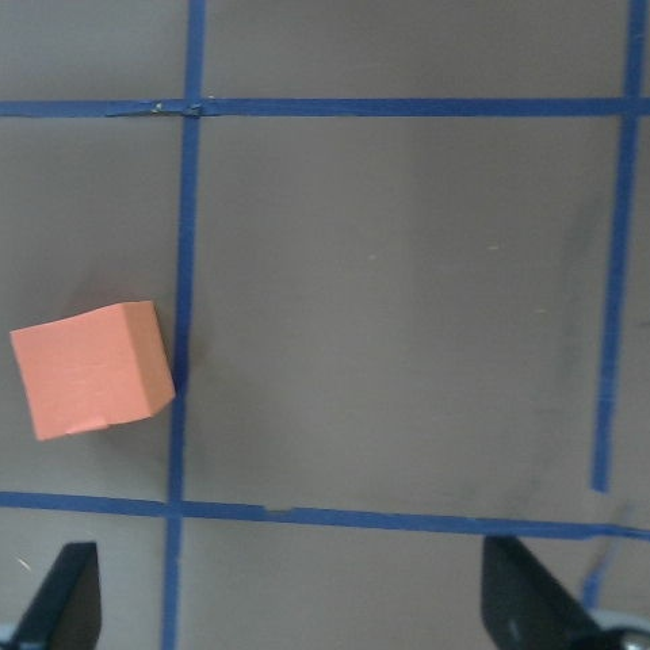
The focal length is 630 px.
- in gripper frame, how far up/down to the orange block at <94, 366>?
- up by 21 mm
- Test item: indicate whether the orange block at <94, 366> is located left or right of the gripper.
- left
